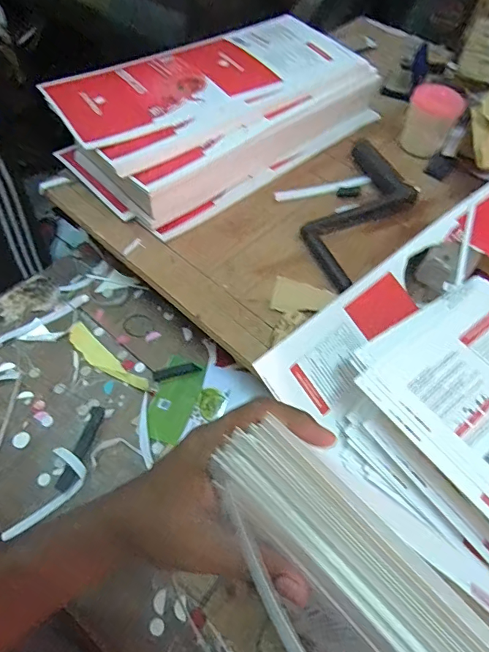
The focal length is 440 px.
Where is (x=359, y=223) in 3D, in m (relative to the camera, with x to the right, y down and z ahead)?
(0.139, -0.123, 0.531)

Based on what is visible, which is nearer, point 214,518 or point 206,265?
point 214,518

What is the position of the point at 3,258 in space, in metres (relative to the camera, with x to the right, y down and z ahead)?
(-0.843, -0.235, 1.539)

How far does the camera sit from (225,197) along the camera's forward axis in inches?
22.01

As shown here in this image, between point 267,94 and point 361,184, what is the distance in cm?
16.4

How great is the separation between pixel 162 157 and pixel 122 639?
0.465 metres

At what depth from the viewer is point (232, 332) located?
450 mm

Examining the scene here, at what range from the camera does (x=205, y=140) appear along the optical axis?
509mm

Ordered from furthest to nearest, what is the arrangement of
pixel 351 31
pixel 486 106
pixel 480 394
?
pixel 351 31 → pixel 486 106 → pixel 480 394

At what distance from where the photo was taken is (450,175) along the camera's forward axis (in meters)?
0.586

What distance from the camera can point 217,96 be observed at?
1.767 feet

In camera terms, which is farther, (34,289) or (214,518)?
(34,289)

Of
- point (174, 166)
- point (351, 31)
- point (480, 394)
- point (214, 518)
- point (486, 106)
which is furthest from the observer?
point (351, 31)

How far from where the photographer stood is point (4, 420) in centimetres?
46.6

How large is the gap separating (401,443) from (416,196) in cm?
32.6

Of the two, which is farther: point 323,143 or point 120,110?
point 323,143

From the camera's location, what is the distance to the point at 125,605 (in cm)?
37.7

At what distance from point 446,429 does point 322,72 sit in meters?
0.477

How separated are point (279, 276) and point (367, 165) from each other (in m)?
0.223

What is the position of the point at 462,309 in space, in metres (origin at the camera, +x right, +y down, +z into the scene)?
(0.203, -0.016, 0.409)

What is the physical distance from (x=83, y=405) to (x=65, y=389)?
0.104 ft

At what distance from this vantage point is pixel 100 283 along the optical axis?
56.3 centimetres

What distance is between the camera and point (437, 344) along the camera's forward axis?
38.5 cm
